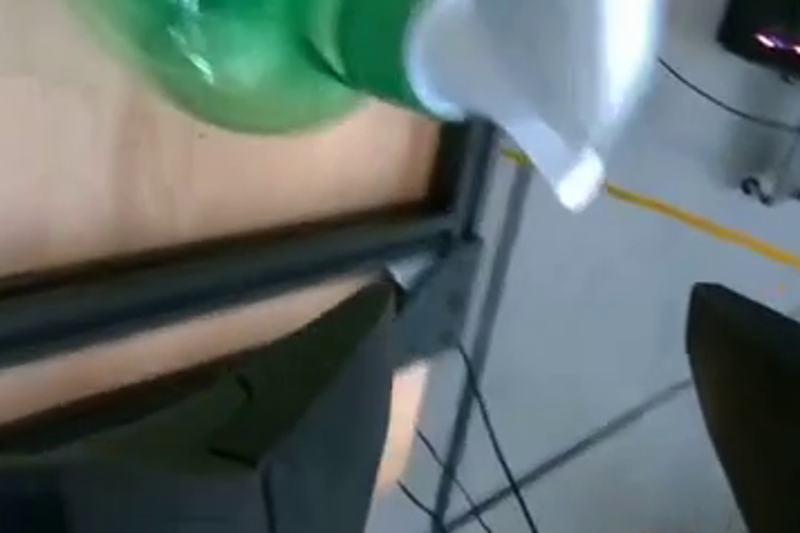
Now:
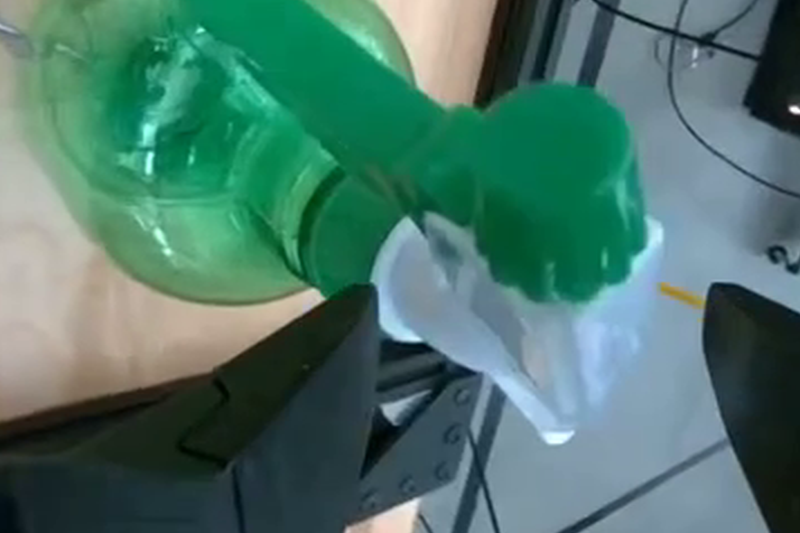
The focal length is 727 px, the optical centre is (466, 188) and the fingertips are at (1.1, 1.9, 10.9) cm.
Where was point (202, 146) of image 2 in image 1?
out of view
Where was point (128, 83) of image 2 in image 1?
out of view
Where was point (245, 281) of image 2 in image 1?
[285, 103]
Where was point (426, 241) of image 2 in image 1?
out of view
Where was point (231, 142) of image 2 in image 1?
out of view
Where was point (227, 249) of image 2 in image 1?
[267, 71]
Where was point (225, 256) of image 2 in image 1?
[265, 78]
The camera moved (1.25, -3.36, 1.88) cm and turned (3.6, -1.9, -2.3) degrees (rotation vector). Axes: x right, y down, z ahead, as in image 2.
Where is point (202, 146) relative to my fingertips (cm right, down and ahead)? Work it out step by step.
In image 1: out of view, so can't triangulate
Depth ≈ 15.1 cm
Right of the camera = (x - centre x) × depth / focal length = (202 - 466) × 15.1 / 727 = -5.5 cm
Down from the camera = (y - centre y) × depth / focal length = (146 - 188) × 15.1 / 727 = -0.9 cm
Offset = (right, down, depth) - fingertips = (-5.5, -0.9, 15.1) - (1.1, 1.9, 10.9) = (-6.6, -2.8, 4.2) cm
Would closing now pinch that exact spot? no
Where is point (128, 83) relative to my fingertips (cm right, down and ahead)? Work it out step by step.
In image 1: out of view, so can't triangulate
Depth ≈ 15.3 cm
Right of the camera = (x - centre x) × depth / focal length = (128 - 466) × 15.3 / 727 = -7.1 cm
Down from the camera = (y - centre y) × depth / focal length = (83 - 188) × 15.3 / 727 = -2.2 cm
Offset = (right, down, depth) - fingertips = (-7.1, -2.2, 15.3) - (1.1, 1.9, 10.9) = (-8.2, -4.1, 4.4) cm
Would closing now pinch that exact spot? no
